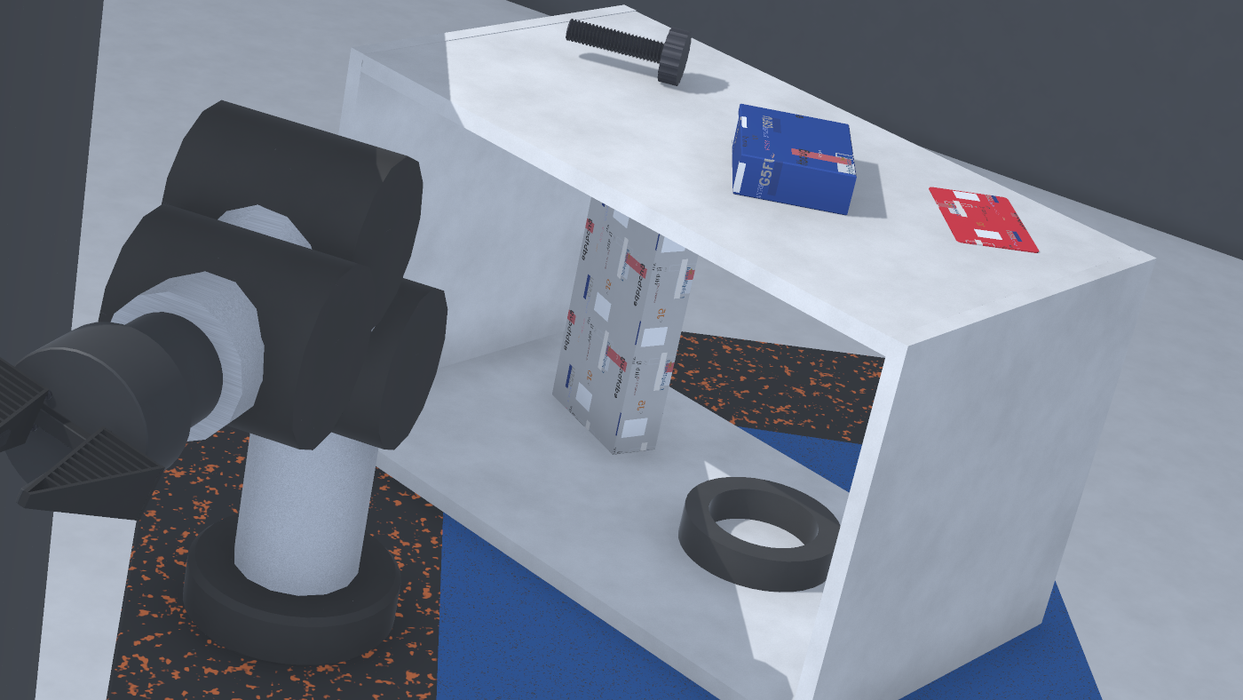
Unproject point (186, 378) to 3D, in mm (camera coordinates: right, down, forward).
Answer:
(-202, 13, 1108)

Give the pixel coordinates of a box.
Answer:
[793, 159]

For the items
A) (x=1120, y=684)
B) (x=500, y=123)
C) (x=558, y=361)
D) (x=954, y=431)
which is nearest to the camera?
(x=954, y=431)

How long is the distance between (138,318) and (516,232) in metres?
0.66

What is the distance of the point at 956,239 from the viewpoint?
1.47m

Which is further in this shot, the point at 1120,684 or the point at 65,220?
the point at 1120,684

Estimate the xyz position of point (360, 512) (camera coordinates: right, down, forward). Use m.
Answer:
(-0.156, 0.097, 1.423)

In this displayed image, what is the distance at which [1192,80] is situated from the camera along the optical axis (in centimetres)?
473.5

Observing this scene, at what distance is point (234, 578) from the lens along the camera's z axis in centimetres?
142.6

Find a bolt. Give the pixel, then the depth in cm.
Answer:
(639, 48), 162.1 cm

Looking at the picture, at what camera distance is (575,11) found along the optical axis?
5325mm

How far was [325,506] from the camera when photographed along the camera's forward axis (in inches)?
55.08

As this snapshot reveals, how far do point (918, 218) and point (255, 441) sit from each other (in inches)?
17.12

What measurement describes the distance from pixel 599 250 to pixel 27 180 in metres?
0.48

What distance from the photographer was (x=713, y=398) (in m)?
1.84

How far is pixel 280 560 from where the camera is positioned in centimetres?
141.3

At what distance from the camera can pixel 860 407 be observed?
73.88 inches

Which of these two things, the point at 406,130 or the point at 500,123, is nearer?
the point at 500,123

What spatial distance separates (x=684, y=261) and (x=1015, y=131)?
133.96 inches
